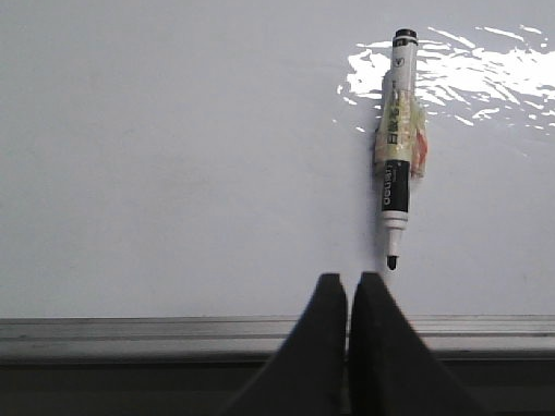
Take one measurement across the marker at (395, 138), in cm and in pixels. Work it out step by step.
Physical size ~ 13.6 cm
Opposite edges: (391, 269), (400, 30)
Apparent size = sqrt((400 - 391)**2 + (269 - 30)**2) = 239 px
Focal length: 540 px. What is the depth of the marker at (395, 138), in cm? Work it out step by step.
Depth = focal length * physical size / apparent size = 540 * 13.6 / 239 = 30.7 cm
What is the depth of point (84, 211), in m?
0.291
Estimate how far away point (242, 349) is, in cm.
27.1
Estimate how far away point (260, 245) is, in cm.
29.2
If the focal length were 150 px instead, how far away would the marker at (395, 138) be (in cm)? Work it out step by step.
Depth = focal length * physical size / apparent size = 150 * 13.6 / 239 = 8.5 cm
